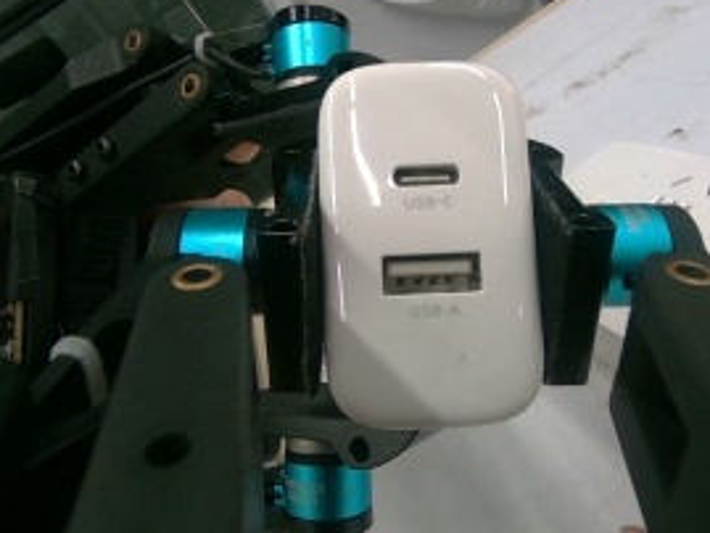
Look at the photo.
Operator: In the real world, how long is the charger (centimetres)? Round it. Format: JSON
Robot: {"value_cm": 5}
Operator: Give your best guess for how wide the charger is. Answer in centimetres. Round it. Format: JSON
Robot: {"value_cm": 3}
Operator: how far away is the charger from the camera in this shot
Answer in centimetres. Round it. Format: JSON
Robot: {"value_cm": 8}
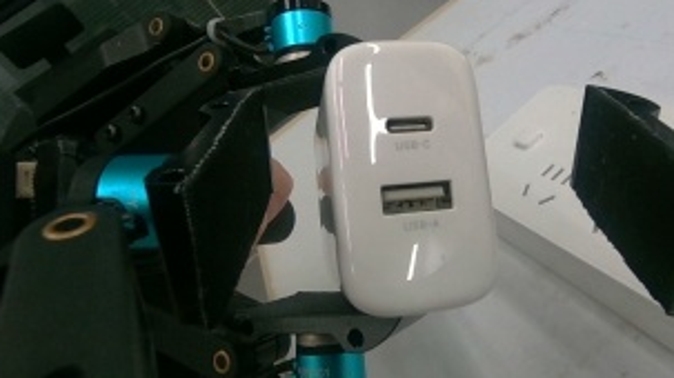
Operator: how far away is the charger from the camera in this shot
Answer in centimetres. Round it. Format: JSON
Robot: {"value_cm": 8}
